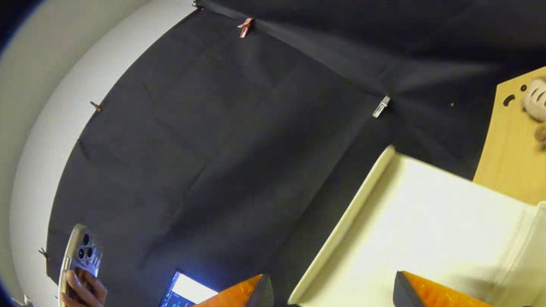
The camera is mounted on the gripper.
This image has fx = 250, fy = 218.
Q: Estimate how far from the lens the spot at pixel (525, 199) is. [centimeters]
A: That's 26.7 cm.
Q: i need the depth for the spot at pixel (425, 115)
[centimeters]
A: The spot at pixel (425, 115) sits about 87.9 cm away.
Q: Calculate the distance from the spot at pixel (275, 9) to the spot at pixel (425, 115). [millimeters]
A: About 837 mm.
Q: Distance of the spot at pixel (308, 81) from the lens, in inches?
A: It's about 40.1 in away.
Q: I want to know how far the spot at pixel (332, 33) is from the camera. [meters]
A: It's about 0.900 m away.
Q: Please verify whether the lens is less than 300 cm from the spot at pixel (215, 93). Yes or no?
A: Yes
